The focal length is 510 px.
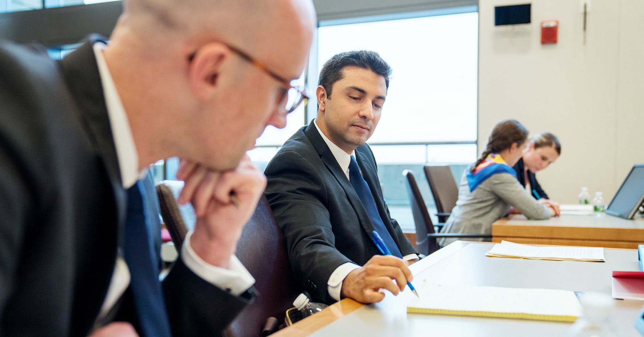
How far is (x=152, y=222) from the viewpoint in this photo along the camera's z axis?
0.95 m

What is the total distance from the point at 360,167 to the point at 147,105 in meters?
1.47

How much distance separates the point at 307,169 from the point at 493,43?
4.09m

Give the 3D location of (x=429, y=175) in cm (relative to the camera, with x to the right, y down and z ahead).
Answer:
(74, 5, 349)

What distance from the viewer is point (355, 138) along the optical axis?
1.92 meters

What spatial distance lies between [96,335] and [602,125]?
5.08m

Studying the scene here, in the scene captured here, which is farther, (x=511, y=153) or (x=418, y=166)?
(x=418, y=166)

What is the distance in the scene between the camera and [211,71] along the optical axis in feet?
2.04

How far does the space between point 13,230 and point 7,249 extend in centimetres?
2

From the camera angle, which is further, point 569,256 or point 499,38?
point 499,38

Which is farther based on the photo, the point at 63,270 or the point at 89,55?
the point at 89,55

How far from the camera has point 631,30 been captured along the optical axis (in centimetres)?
465

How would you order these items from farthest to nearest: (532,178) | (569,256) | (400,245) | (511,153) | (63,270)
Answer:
(532,178) → (511,153) → (400,245) → (569,256) → (63,270)

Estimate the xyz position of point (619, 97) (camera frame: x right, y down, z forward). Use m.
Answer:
(2.75, -0.66, 4.70)

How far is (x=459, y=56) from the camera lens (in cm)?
534

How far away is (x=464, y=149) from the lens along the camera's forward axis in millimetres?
5312

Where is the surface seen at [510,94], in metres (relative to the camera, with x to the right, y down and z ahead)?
(1.85, -0.73, 5.01)

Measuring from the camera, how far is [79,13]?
6441 millimetres

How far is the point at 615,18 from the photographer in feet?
15.4

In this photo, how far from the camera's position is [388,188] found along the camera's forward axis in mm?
5742

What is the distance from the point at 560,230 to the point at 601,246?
19 cm

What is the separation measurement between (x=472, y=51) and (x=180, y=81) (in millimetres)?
5113

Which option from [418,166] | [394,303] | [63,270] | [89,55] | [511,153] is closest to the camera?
[63,270]
